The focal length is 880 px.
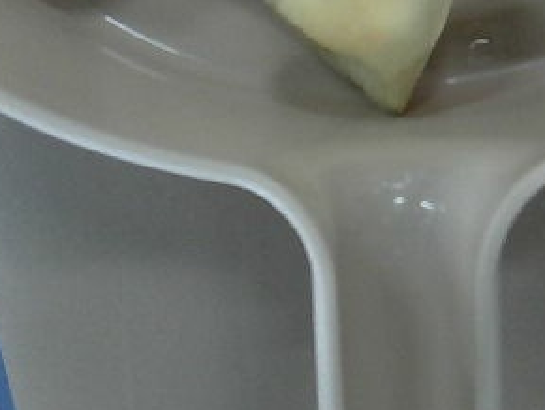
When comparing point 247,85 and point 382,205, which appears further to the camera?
point 247,85

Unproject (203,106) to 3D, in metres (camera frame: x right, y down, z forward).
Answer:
(-0.014, -0.021, 0.192)

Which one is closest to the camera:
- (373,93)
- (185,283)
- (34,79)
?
(34,79)

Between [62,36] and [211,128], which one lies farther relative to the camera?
[62,36]

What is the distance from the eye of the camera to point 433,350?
152mm

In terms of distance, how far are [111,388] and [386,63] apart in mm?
120

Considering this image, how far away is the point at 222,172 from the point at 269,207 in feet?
0.26

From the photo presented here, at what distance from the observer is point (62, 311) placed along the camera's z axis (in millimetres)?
240

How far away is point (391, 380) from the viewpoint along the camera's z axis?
155 millimetres

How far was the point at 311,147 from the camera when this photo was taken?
0.17 meters

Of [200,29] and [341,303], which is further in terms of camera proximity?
[200,29]

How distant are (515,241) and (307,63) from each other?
6.9 centimetres

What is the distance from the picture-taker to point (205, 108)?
0.625 feet

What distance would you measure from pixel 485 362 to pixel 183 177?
0.11 m

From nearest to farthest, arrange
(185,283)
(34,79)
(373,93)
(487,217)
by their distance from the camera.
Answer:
1. (487,217)
2. (34,79)
3. (373,93)
4. (185,283)

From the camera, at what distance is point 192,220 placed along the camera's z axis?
22.9 cm

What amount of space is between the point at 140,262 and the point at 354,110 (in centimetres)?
7.4

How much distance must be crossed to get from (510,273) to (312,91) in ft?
0.23

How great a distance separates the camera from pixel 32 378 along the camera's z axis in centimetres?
24.7

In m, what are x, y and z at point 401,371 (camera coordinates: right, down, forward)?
(0.023, 0.030, 0.155)

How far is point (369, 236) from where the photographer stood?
0.507ft

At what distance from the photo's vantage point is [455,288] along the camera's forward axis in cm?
14.8

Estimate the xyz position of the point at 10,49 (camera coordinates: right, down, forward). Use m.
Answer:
(-0.048, -0.028, 0.171)
